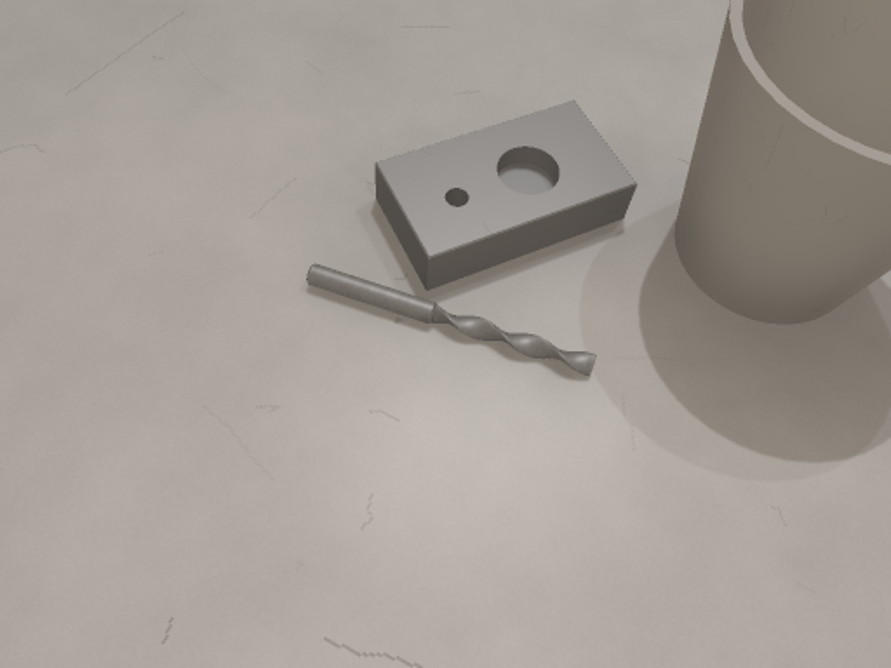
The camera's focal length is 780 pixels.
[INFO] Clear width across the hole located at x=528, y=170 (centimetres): 2
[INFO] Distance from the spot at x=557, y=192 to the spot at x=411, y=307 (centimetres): 6
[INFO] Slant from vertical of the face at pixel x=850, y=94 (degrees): 9
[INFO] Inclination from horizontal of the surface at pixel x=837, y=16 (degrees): 81
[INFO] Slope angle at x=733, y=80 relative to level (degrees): 81
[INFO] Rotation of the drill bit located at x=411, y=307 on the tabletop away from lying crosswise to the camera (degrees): 19
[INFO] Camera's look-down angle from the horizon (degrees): 60
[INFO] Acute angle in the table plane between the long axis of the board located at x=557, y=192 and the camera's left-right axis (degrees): 26
